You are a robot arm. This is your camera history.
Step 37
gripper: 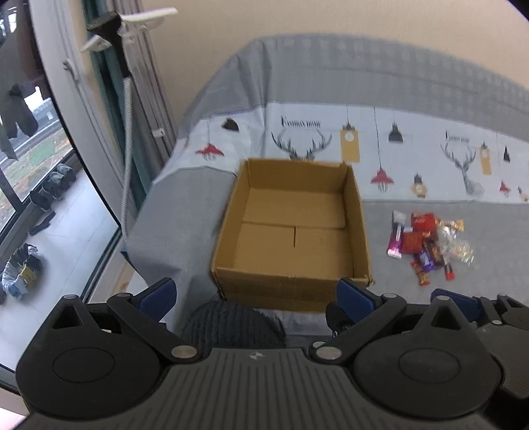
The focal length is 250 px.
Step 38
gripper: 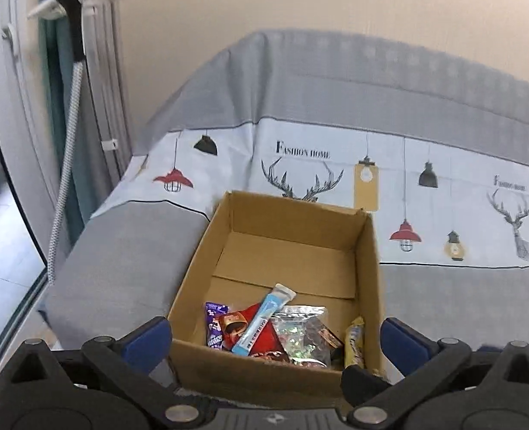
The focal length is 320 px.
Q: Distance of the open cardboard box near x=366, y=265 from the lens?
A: 53.0 cm
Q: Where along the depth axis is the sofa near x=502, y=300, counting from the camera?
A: 55.6 cm
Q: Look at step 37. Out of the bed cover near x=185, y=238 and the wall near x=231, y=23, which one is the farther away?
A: the wall
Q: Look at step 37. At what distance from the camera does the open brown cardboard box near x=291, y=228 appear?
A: 59.7 cm
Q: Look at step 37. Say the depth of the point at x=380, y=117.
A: 68.2 cm
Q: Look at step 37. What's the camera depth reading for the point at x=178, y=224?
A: 45.6 cm
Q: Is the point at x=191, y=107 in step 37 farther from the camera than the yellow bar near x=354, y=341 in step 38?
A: yes
